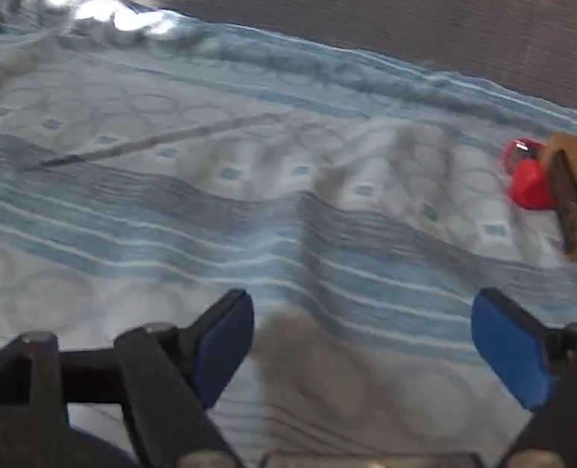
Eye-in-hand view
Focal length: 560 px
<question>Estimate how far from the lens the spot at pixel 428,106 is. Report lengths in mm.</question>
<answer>around 362 mm</answer>
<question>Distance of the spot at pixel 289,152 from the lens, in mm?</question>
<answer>around 286 mm</answer>
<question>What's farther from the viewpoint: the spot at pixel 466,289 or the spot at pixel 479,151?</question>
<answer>the spot at pixel 479,151</answer>
